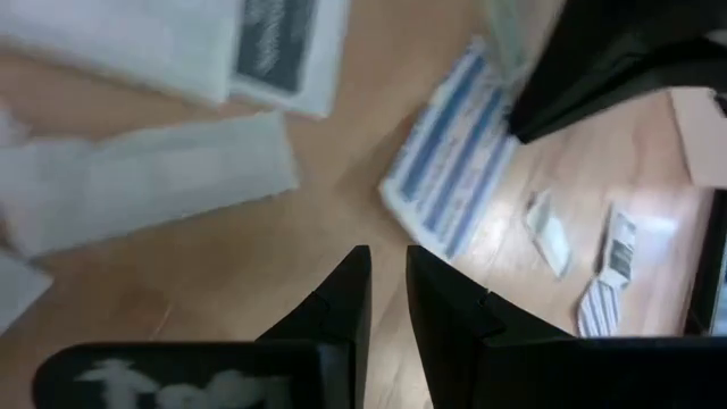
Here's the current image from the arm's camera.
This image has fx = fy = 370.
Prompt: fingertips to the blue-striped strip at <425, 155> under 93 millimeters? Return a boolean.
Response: true

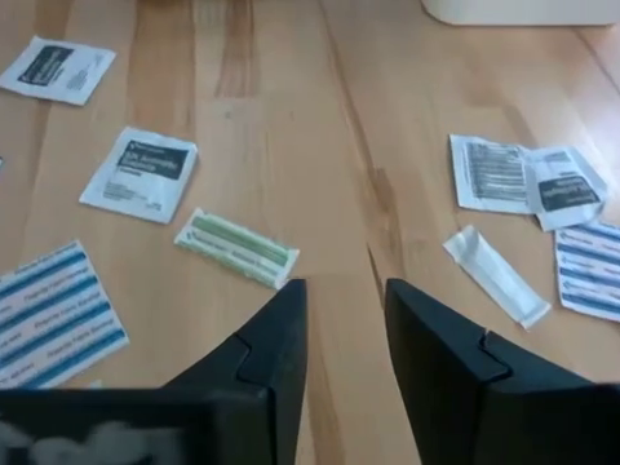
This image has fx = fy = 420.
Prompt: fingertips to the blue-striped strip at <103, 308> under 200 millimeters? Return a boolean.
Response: true

